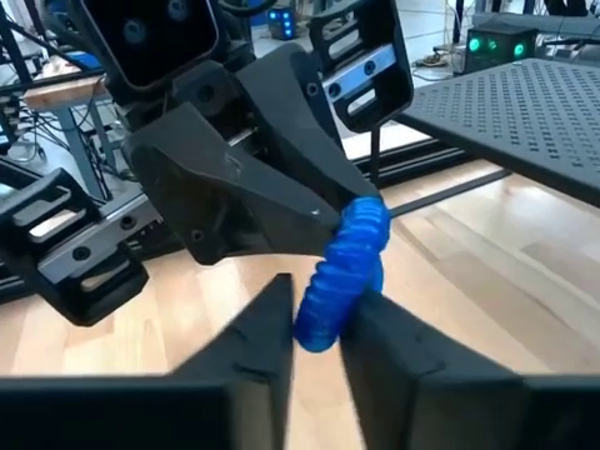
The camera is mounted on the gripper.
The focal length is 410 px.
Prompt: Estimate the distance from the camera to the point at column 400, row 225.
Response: ~49.8 cm.

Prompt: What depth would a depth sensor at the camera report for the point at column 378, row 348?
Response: ~7.4 cm.

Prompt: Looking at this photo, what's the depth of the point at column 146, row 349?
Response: ~37.2 cm.

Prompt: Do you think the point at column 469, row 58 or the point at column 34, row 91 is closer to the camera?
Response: The point at column 34, row 91.

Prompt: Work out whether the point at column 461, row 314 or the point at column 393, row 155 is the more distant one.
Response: The point at column 393, row 155.

